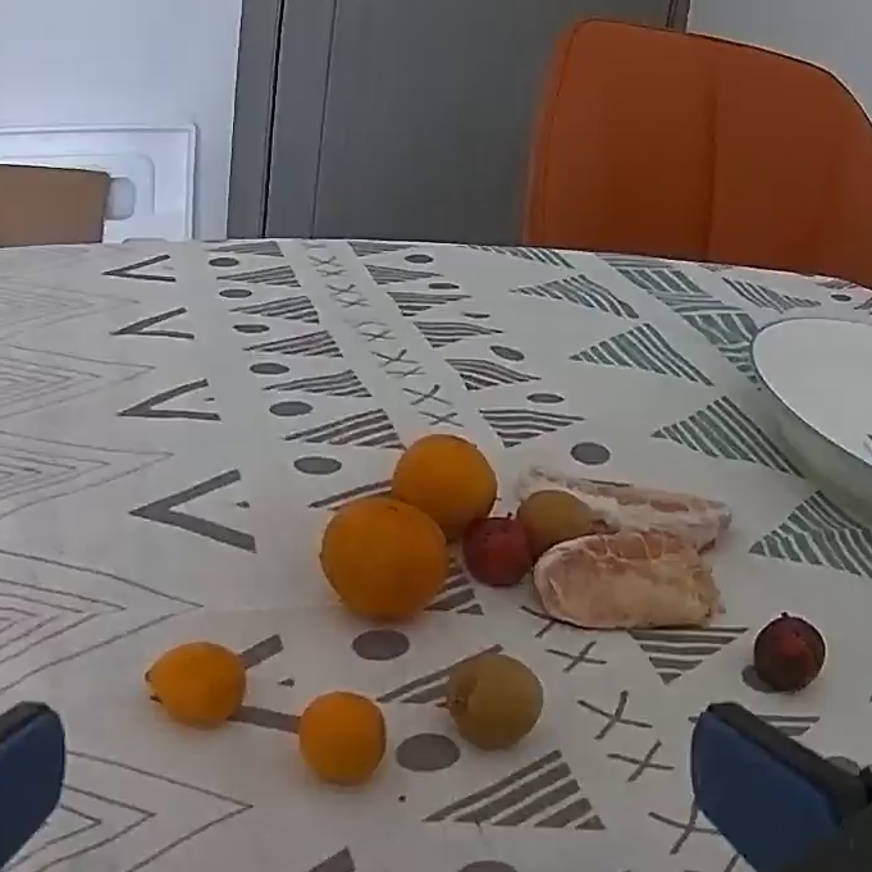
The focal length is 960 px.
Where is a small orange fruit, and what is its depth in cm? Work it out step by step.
Position in the image: (339, 725)
Opposite edges: (342, 692), (342, 785)
Size in pixels = 785 - 692 = 93 px
True size ≈ 2.5 cm
Depth = focal length × true size / size in pixels = 960 × 2.5 / 93 = 25.8 cm
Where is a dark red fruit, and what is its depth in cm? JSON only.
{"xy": [788, 644], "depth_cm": 29.6}
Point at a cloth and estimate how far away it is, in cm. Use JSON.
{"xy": [69, 465], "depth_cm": 36.0}
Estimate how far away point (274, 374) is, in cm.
44.1
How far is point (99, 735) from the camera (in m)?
0.252
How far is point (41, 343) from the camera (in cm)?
45.1
